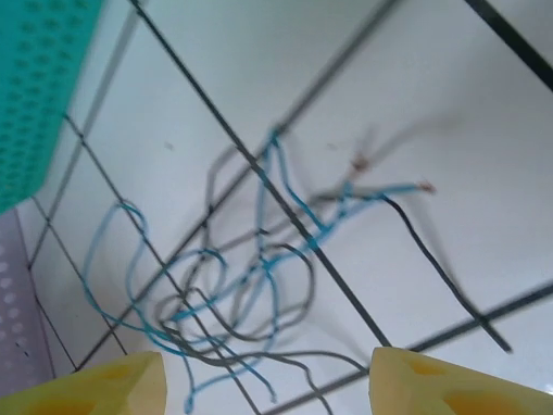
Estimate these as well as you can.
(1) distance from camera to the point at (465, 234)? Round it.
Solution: The point at (465, 234) has a depth from the camera of 6 in.
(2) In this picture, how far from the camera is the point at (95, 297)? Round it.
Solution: The z-distance from the camera to the point at (95, 297) is 12 in.
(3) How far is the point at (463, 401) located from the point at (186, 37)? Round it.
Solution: Measured point to point, the point at (463, 401) and the point at (186, 37) are 7 in apart.
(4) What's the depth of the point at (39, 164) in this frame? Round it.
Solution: From where the picture was taken, the point at (39, 164) is about 11 in away.
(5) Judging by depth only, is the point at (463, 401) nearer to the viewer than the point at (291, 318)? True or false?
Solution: true
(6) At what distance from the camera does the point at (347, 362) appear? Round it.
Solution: In this image, the depth of the point at (347, 362) is roughly 7 in.
